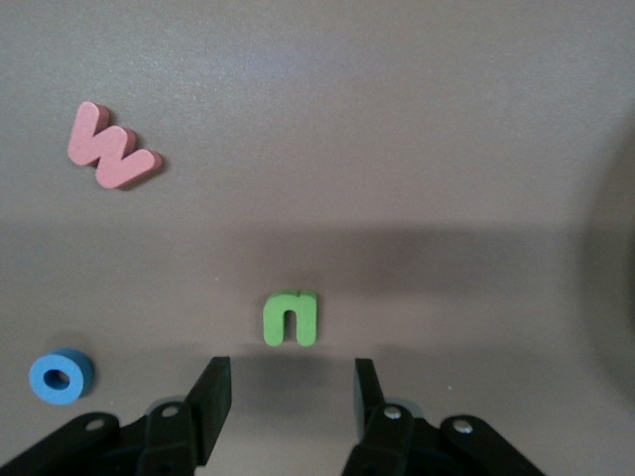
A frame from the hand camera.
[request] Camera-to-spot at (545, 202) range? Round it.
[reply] Depth: 17 centimetres.
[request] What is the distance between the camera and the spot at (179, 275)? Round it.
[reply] About 17 centimetres from the camera.
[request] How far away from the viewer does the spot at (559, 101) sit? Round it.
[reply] 16 centimetres from the camera.
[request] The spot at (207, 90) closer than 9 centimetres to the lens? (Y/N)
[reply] N
